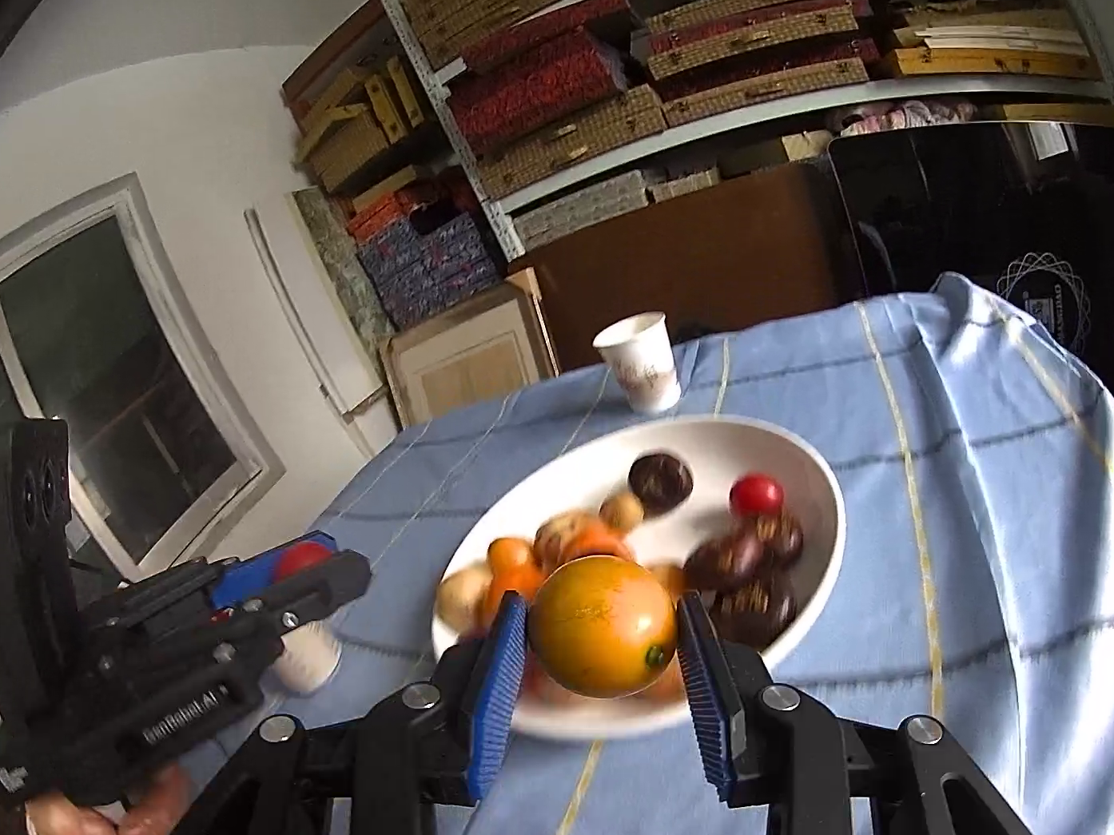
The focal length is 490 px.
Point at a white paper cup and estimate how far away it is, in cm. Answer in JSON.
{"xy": [633, 347], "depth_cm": 44.3}
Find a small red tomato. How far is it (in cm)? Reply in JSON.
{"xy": [757, 495], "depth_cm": 27.1}
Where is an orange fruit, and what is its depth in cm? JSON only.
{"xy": [602, 618], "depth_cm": 10.9}
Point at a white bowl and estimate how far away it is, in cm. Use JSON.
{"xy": [722, 449], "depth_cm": 34.4}
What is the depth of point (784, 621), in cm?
20.1
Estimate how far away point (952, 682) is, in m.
0.159
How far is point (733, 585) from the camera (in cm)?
21.7
